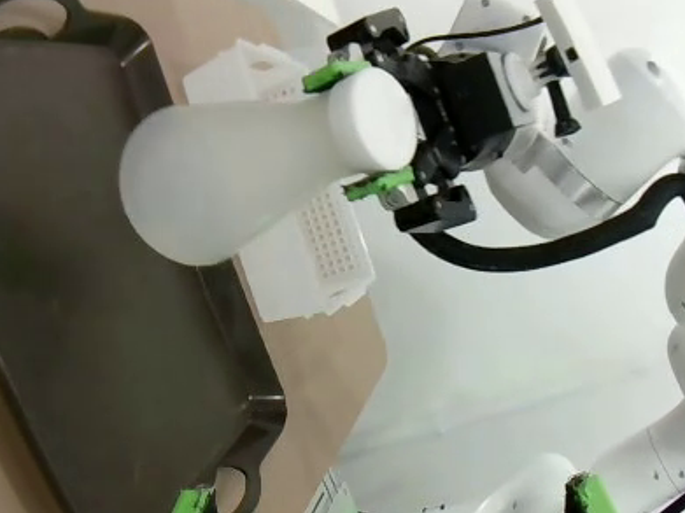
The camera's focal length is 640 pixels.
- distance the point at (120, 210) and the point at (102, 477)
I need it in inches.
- 8.0 inches
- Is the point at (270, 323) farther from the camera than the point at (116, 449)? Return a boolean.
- true
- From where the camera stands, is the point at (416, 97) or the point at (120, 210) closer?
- the point at (416, 97)
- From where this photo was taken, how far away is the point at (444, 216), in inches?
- 13.9 inches
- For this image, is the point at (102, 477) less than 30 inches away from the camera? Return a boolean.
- true
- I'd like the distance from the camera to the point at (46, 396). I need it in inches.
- 13.5 inches
